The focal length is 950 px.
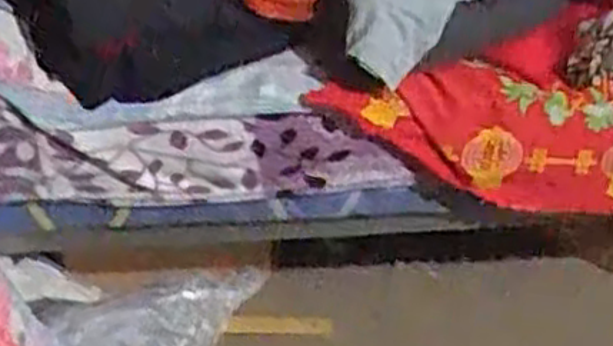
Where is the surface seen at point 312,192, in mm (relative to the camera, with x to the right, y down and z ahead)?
(7, 22, 1074)

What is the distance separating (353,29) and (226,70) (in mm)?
144

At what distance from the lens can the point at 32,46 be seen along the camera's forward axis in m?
0.991

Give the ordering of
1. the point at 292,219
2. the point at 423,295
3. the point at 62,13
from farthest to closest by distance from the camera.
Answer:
1. the point at 423,295
2. the point at 292,219
3. the point at 62,13

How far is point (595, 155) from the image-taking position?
1.060 metres

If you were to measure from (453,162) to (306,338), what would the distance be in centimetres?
35.6

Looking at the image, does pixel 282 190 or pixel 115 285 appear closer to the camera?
pixel 282 190

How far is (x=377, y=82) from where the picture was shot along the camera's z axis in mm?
1025

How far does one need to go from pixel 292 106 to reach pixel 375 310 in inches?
16.31

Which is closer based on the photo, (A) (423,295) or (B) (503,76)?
(B) (503,76)

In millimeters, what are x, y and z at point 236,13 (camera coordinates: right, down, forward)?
(-75, -170, 1020)

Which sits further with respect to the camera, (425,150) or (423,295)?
(423,295)

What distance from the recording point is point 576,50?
3.501 feet

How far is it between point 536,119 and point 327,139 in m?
0.234

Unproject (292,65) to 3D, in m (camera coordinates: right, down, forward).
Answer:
(-0.015, -0.115, 1.017)

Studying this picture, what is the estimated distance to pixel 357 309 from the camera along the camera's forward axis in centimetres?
130.6

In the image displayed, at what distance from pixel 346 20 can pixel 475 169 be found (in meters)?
0.221

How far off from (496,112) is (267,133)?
10.01 inches

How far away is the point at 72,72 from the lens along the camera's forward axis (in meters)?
1.003

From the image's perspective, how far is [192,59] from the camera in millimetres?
1032

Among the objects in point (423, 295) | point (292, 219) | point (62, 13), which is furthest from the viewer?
point (423, 295)

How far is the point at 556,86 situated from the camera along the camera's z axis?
1.074 m

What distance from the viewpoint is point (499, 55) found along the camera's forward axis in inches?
44.07
